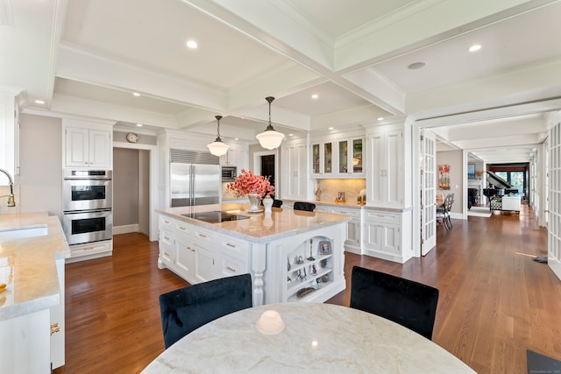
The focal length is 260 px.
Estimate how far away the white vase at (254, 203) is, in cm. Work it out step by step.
Endpoints: (253, 193), (253, 212)
True size ≈ 27.3 cm
Size in the image = 212 − 193 = 19 px
Distance from the camera = focal length × true size ÷ size in the image = 260 × 27.3 ÷ 19 = 373.6 cm
